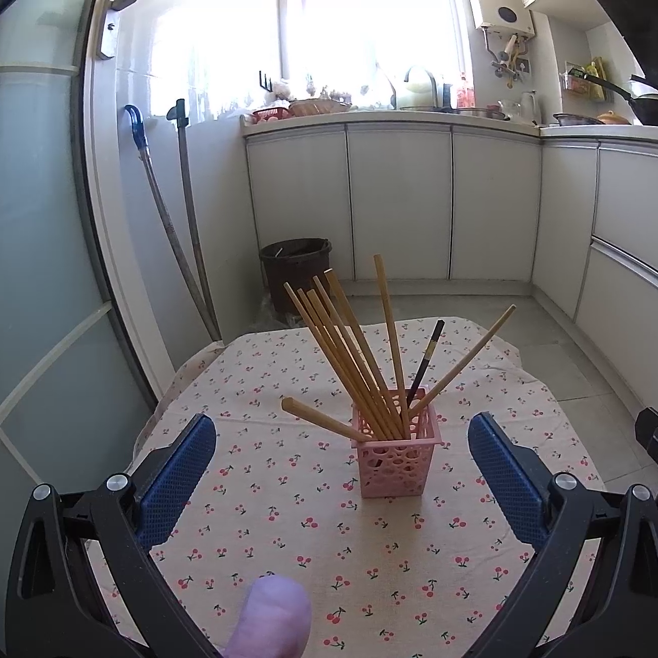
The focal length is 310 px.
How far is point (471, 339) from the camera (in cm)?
53.7
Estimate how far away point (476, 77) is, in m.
1.177
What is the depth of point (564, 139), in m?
0.748
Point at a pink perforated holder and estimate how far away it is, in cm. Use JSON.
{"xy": [393, 467], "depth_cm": 26.6}
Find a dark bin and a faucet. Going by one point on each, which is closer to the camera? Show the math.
Dark bin: at (294, 261), depth ~ 97.6 cm
Faucet: at (432, 76), depth ~ 111.6 cm
Compare the depths: 97.6 < 111.6
Closer: dark bin
